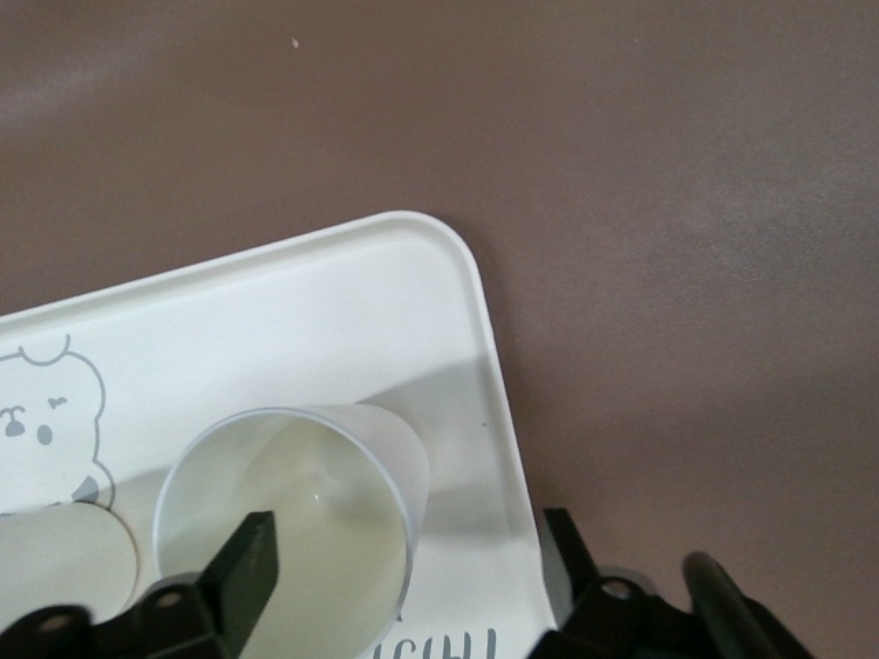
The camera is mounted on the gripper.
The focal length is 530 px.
Question: Give the straight-line distance between the white cup at (x=337, y=470) and the tool tip. Measure in inches. Roughly is fine.
Answer: 3

Question: Give the straight-line distance between the tray at (x=364, y=309) and the tool tip. Measure in inches. Roughly is fine.
Answer: 4

